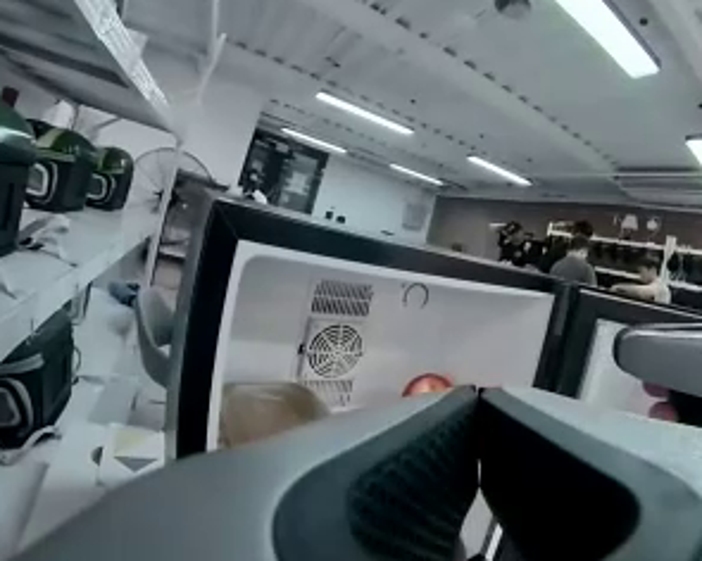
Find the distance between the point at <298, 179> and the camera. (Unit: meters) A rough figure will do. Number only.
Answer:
4.5
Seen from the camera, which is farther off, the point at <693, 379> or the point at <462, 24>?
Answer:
point at <462, 24>
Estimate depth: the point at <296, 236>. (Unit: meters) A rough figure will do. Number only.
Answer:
0.3
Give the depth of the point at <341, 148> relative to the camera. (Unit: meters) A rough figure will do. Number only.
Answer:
4.2
